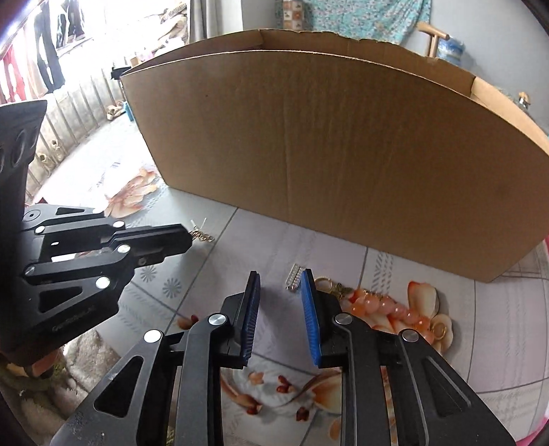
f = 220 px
Which is closer to where the photo was taken from, point [197, 253] or point [387, 358]? Point [387, 358]
Estimate how far from the lens point [323, 374] is. Roughly is fine. About 10 centimetres
At what distance from the camera does point [119, 323] appear? Roughly is fine. About 11 centimetres
